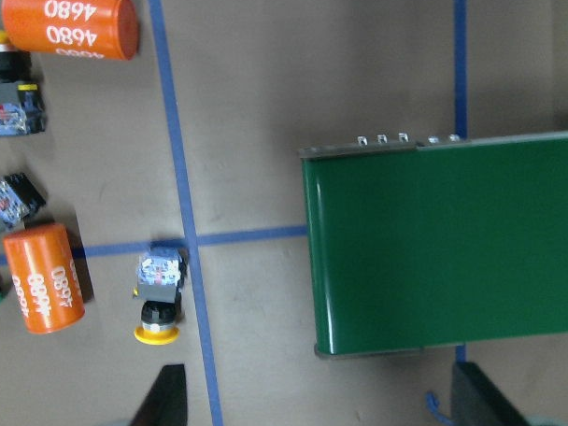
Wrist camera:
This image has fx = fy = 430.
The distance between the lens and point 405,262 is 12.3 in.
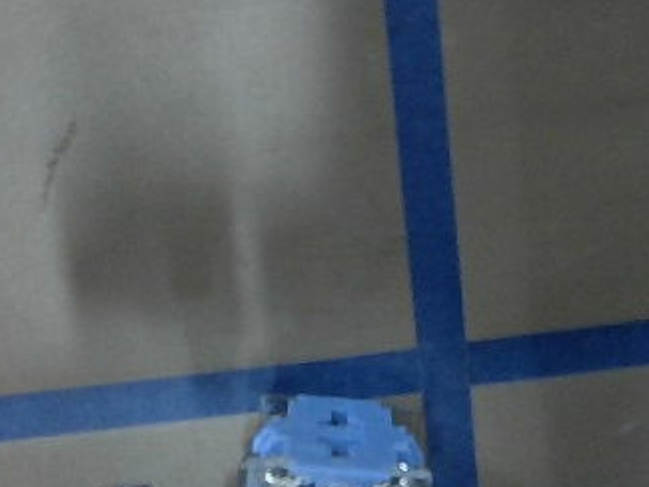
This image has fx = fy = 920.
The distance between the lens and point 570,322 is 7.4 in.
